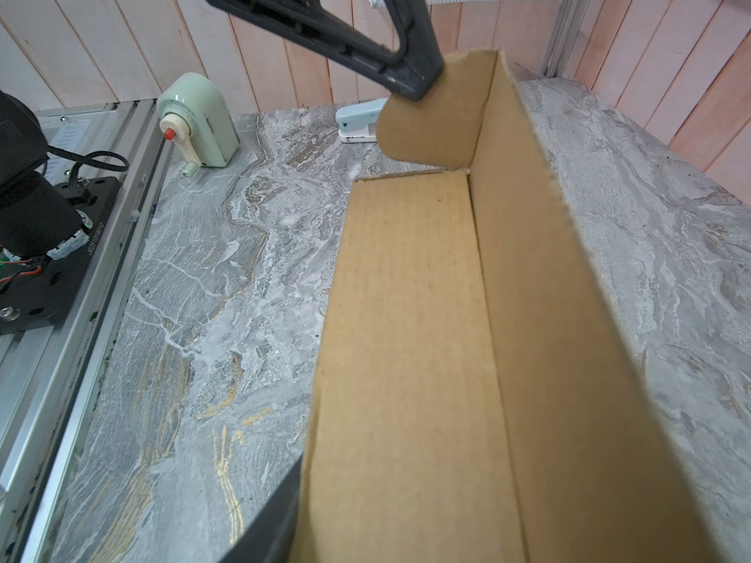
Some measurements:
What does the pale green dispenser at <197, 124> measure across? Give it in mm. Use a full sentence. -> The pale green dispenser at <197, 124> has a width of 82mm.
